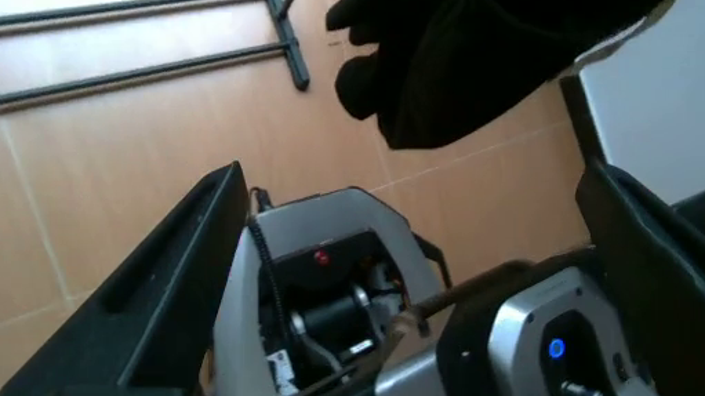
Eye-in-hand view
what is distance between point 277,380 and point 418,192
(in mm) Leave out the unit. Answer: 695
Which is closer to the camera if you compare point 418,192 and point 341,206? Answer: point 341,206
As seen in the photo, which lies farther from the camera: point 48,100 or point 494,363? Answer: point 48,100
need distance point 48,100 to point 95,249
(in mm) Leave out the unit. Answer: 340
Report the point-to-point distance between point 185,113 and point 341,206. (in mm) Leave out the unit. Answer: 469
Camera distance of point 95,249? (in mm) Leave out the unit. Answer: 1019
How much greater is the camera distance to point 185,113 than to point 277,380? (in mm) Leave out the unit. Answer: 232
